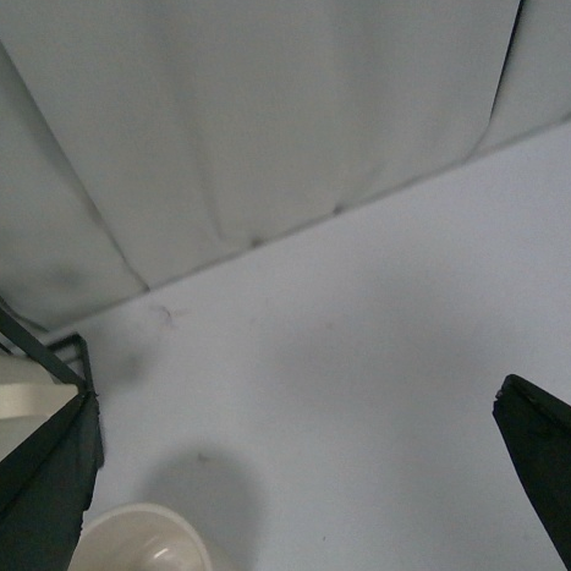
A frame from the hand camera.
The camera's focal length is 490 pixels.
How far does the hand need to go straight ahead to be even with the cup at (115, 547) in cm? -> 10.3 cm more.
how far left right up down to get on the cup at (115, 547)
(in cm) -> Adjust 8.4 cm left and 22.4 cm down.
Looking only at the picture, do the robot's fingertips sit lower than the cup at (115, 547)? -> No.
